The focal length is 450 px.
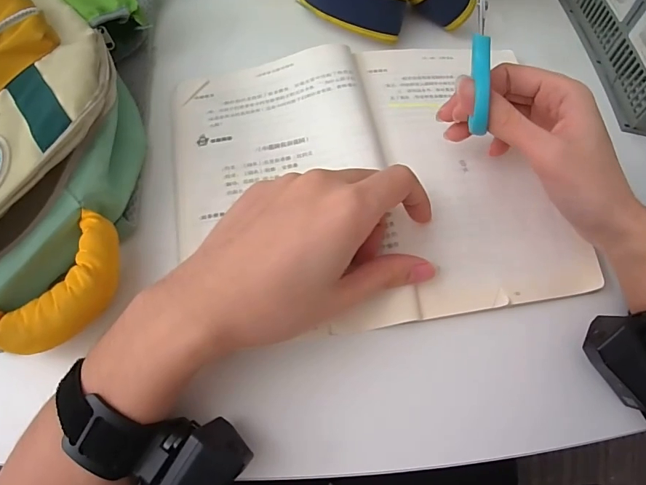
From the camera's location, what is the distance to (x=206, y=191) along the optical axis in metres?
0.286

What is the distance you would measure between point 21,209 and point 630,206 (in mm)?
359

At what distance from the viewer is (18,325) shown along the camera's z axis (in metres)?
0.209

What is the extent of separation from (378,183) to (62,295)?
18.1 centimetres

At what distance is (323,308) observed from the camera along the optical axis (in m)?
0.208

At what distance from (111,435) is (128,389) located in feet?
0.078

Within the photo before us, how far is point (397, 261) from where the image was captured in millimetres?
242

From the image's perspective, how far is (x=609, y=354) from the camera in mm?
214

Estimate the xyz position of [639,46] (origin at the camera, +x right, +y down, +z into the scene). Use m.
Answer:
(0.262, -0.179, 0.281)

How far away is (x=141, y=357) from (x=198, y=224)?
11.3 cm

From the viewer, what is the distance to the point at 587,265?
10.29 inches

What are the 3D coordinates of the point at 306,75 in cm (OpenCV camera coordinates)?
(-1.1, -12.3, 31.1)

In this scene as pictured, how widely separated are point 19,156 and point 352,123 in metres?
0.215

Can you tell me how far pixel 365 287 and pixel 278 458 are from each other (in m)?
0.108

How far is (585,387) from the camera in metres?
0.237

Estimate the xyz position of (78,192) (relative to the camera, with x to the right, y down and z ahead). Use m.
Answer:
(-0.139, -0.034, 0.229)

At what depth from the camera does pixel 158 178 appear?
29.1cm

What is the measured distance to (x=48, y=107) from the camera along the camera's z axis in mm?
231
